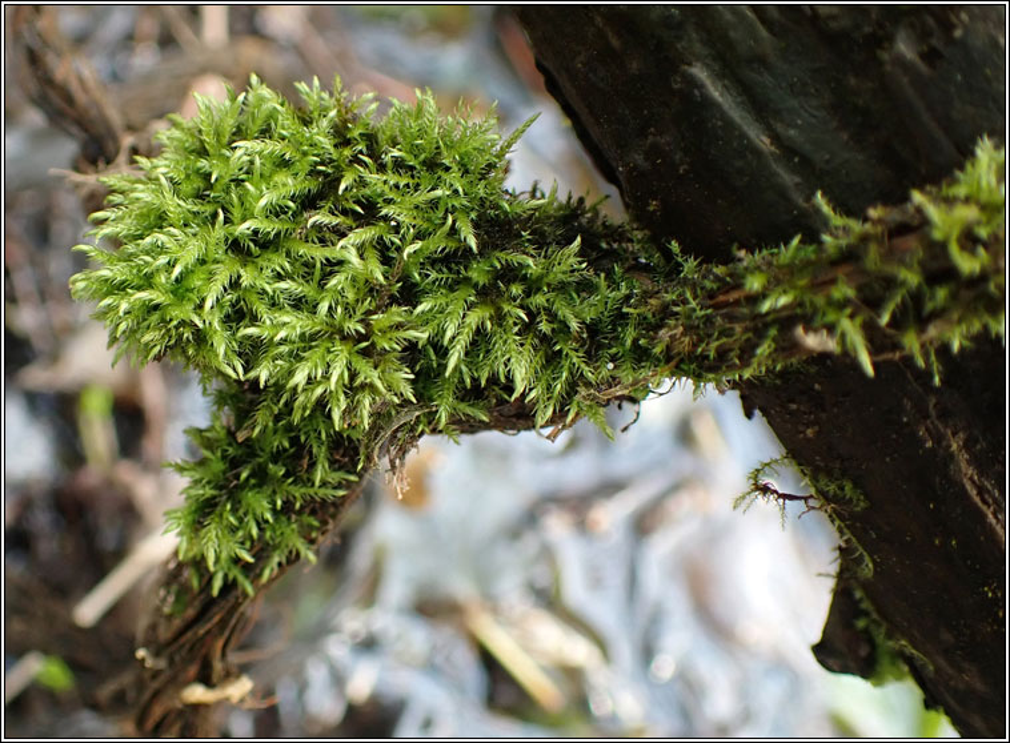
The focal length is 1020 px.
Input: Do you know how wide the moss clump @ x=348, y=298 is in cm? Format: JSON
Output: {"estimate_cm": 7.0}
